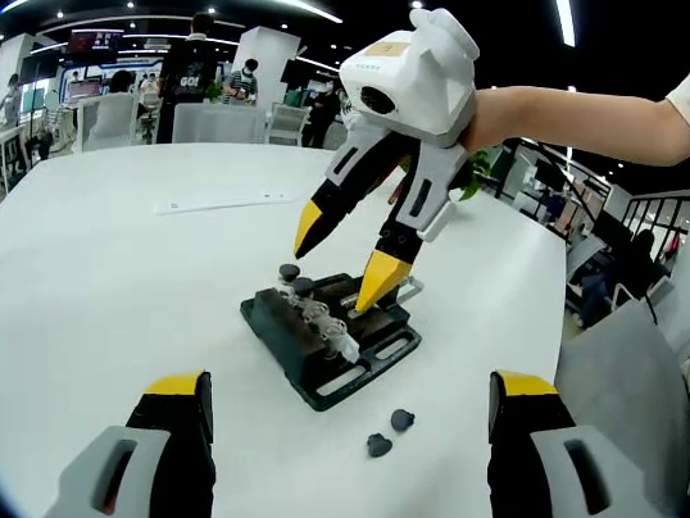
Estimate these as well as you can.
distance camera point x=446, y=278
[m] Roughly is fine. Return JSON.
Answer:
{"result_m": 0.44}
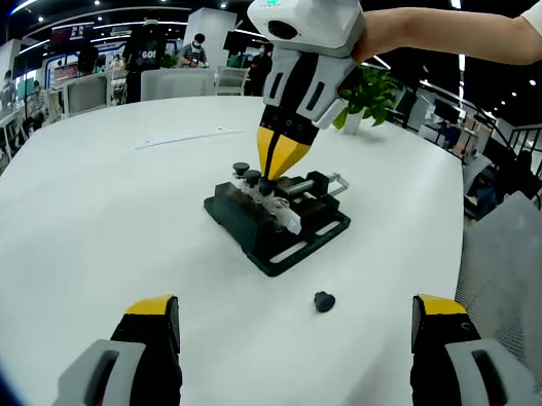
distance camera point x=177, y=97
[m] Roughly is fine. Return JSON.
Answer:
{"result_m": 1.02}
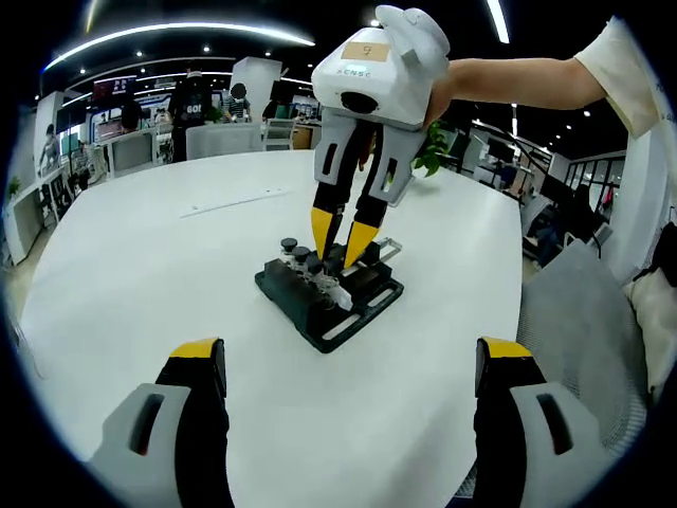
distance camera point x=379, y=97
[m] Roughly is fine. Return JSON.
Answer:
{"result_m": 0.10}
